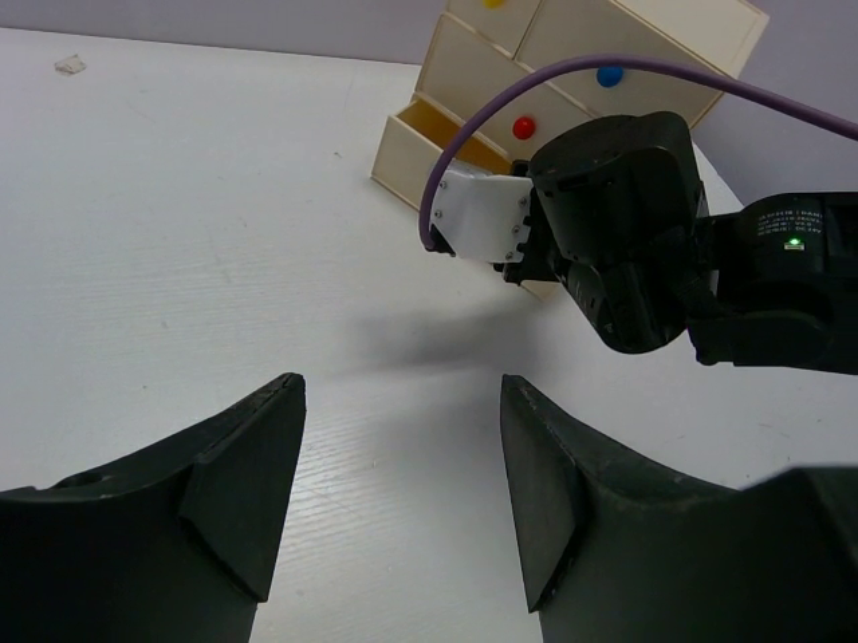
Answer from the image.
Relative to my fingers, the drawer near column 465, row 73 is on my right.
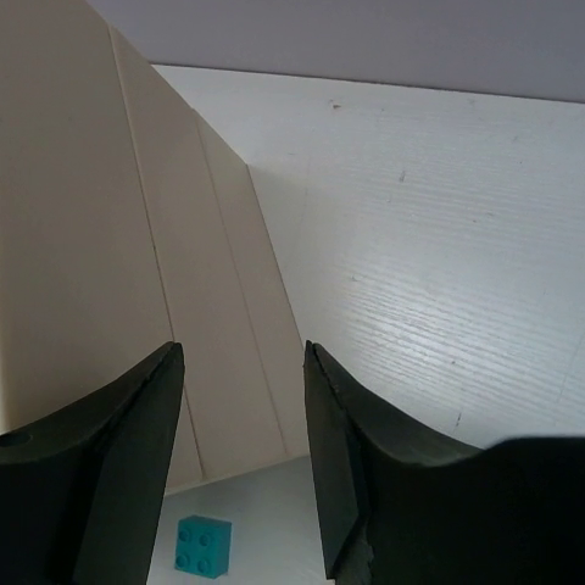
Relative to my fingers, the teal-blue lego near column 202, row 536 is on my left.
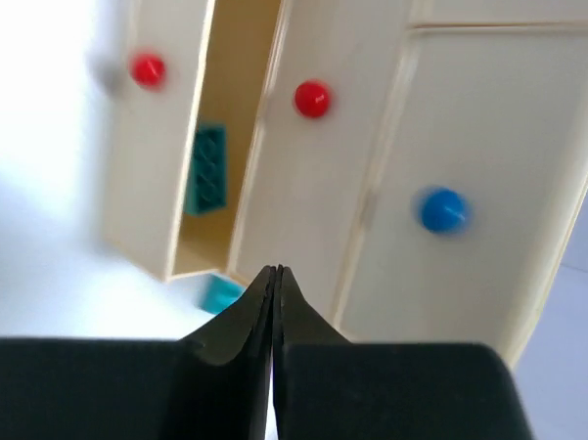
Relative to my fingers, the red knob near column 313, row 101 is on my right.
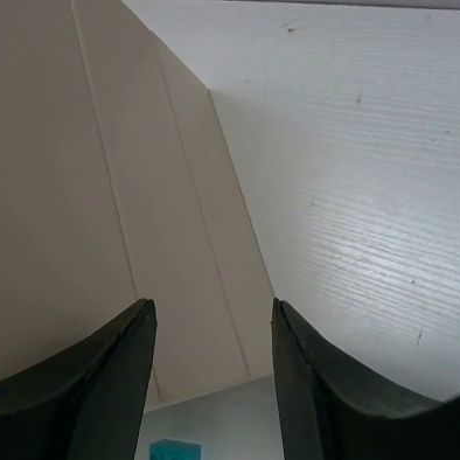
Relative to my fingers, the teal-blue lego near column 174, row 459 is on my left.
